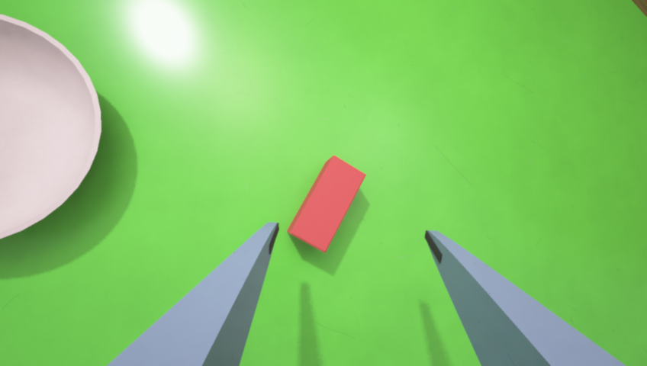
distance left right from fingers to the block at pixel (326, 203) in inches? Just the number. Count right as positive. Answer: -0.6
Ignoring left-right and up-down, how far ahead of the fingers along the approach axis is the block at pixel (326, 203) in inches? Just the number. Answer: 1.5
How far left or right of the fingertips is point (417, 131) in inches? Just the number. Positive means right. Answer: +2.5
From the wrist camera's point of view, how high or low is point (417, 131) relative to the gripper's aim in inches? Just the number. Positive means up. Answer: +1.4
move needed by the fingertips to reach point (59, 64), gripper frame
Give it in inches. Just the number. Use signs: + is right and up and forward. Answer: (-7.1, +3.4, +2.0)
Point (315, 158): nearer than 8.3 in to the end effector's fingertips? Answer: Yes.
Quick check: fingertips to point (417, 131), along the approach axis, how far in inches? Just the number. Answer: 4.3
